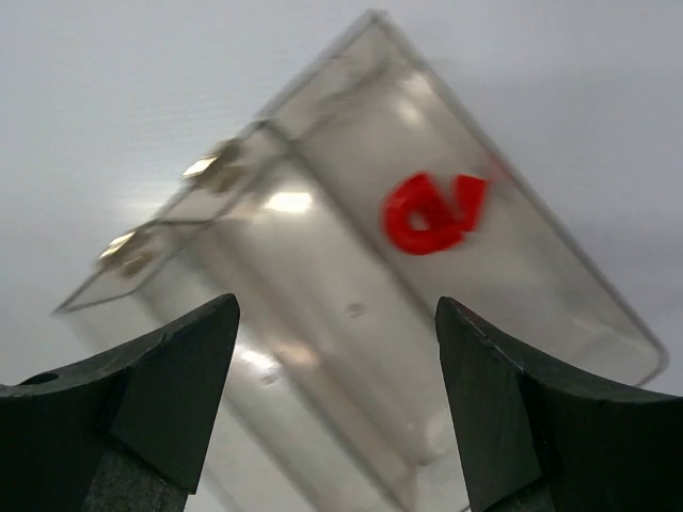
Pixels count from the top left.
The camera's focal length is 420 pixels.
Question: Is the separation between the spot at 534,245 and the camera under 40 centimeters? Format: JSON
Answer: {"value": true}

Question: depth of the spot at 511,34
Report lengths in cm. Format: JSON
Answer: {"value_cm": 25.4}

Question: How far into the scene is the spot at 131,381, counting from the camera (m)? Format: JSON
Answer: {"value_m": 0.079}

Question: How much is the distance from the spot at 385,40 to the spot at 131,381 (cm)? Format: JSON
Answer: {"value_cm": 25.0}

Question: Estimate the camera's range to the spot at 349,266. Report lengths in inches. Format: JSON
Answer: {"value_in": 10.8}

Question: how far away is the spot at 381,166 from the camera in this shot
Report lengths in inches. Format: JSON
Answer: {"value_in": 10.5}

